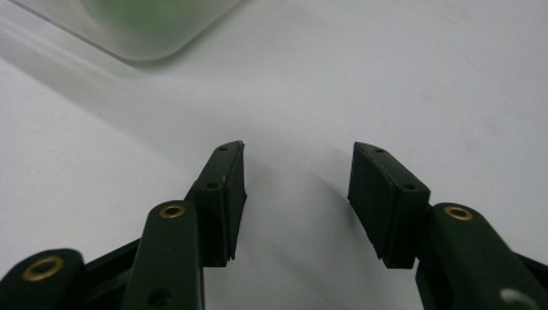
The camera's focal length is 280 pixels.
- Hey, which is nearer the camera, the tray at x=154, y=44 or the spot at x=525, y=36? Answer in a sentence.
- Checking the tray at x=154, y=44 against the spot at x=525, y=36, the one with less depth is the tray at x=154, y=44.
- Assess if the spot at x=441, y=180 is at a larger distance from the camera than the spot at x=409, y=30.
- no
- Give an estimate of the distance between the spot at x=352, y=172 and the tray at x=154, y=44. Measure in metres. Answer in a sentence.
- The segment joining the spot at x=352, y=172 and the tray at x=154, y=44 has a length of 0.103 meters.
